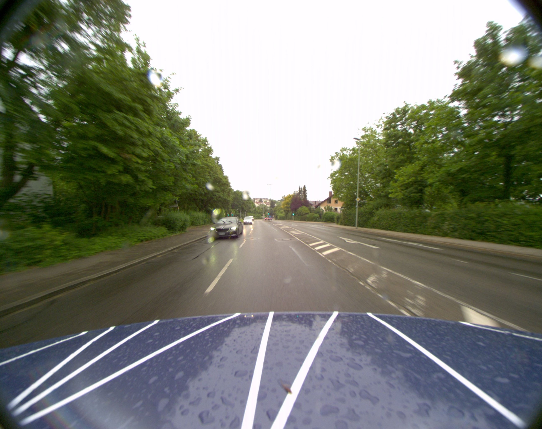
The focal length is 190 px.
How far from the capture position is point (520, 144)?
9.43m

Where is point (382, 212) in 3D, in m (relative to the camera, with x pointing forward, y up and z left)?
(19.57, 0.42, -11.37)

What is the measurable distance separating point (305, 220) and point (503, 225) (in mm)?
45797

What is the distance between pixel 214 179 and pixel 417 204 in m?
25.0

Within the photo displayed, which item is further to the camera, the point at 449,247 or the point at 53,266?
the point at 449,247

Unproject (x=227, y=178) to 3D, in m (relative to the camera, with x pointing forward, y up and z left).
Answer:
(33.68, 6.67, 7.92)

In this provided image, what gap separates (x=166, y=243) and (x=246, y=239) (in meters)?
4.86

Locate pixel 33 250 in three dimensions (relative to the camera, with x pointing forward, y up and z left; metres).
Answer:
(5.33, -0.95, 6.67)

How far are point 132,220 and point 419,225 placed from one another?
2134cm

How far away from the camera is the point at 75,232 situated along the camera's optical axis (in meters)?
9.04

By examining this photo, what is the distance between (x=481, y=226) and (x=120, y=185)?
1744 centimetres

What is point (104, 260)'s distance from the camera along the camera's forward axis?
7.02m

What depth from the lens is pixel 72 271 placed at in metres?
5.70

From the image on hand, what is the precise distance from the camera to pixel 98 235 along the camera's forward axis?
10.6m

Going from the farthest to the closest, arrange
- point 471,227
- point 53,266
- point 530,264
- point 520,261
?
point 471,227, point 520,261, point 530,264, point 53,266

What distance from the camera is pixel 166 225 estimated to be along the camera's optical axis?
14316mm

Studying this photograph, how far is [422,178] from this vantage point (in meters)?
15.1

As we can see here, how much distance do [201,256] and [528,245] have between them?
1470cm

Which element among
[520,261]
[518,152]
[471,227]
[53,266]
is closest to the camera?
[53,266]

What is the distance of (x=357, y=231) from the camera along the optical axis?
2022cm

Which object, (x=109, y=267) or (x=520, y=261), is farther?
(x=520, y=261)

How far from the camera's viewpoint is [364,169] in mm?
22873

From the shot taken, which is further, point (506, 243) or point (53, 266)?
point (506, 243)
